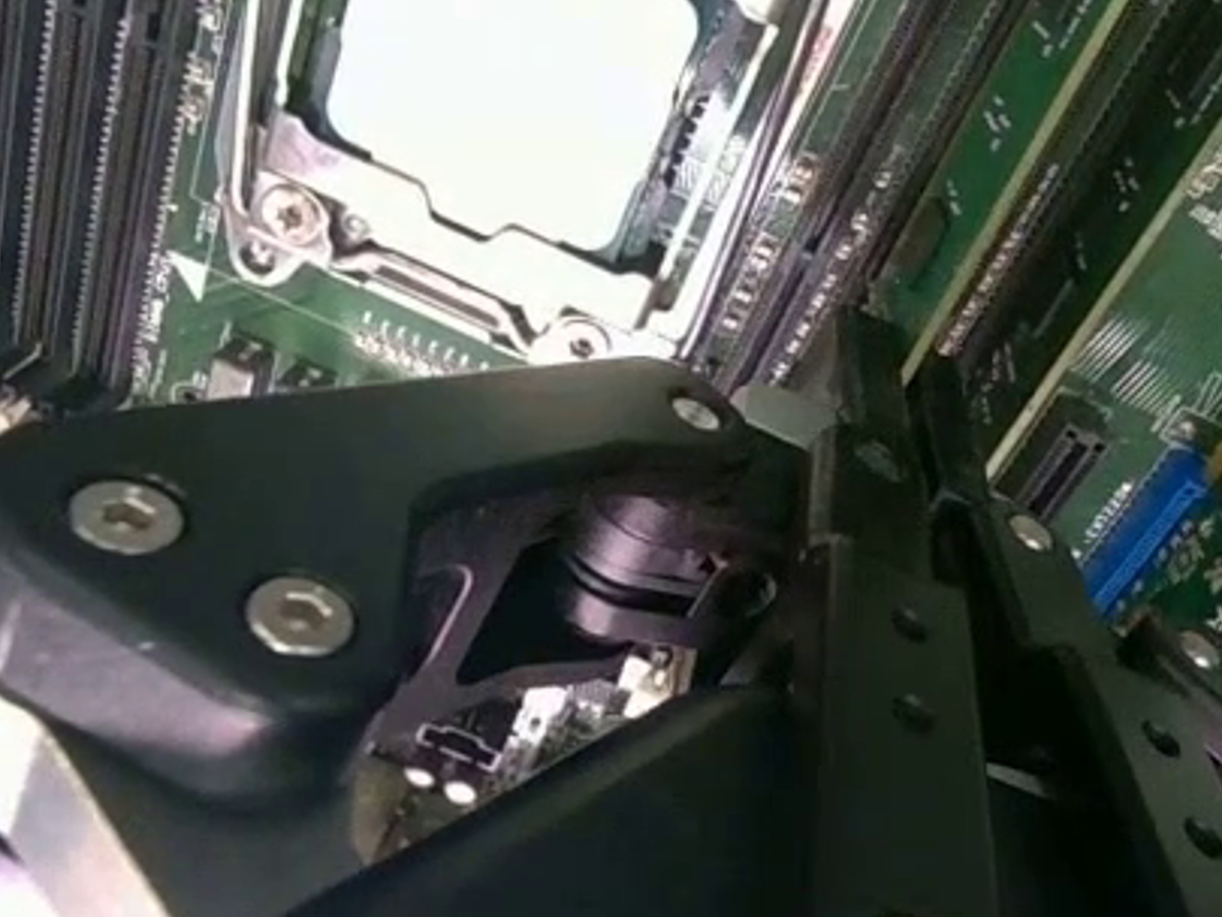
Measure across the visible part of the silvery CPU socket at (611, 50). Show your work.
Real size ≈ 7.4 cm
Opposite edges: (273, 8), (820, 76)
Size in the image = √((820 − 273)² + (76 − 8)²) = 551 px
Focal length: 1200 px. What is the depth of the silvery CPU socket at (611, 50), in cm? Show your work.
Distance = focal length × real size / size in the image = 1200 × 7.4 / 551 = 16.1 cm
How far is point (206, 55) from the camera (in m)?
0.168
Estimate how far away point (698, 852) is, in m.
0.072
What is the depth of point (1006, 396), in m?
0.164
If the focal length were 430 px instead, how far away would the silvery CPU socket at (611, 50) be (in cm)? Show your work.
Distance = focal length × real size / size in the image = 430 × 7.4 / 551 = 5.8 cm
